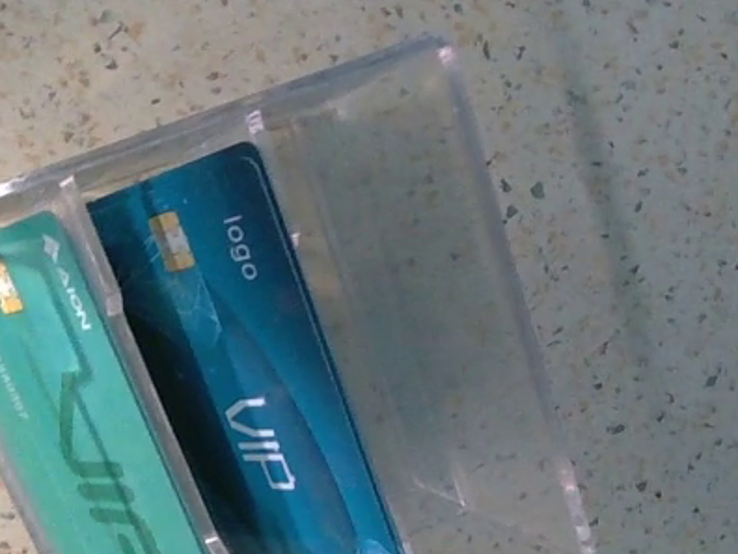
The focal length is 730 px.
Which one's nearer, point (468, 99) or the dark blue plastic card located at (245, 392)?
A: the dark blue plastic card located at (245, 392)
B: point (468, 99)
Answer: A: the dark blue plastic card located at (245, 392)
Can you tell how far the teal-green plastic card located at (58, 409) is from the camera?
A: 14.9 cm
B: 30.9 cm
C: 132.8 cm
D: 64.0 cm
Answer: A: 14.9 cm
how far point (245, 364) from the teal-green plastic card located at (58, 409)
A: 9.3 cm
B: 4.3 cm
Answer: B: 4.3 cm
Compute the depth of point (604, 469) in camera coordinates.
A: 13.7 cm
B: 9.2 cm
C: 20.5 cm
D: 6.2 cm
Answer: C: 20.5 cm
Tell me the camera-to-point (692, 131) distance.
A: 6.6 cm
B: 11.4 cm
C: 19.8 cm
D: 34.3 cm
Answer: C: 19.8 cm
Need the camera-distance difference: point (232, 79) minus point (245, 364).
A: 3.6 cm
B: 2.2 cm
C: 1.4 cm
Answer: A: 3.6 cm
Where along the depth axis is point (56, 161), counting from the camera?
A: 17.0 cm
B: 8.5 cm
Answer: A: 17.0 cm
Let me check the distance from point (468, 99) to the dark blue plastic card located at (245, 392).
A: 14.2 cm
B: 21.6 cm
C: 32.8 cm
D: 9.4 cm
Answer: D: 9.4 cm
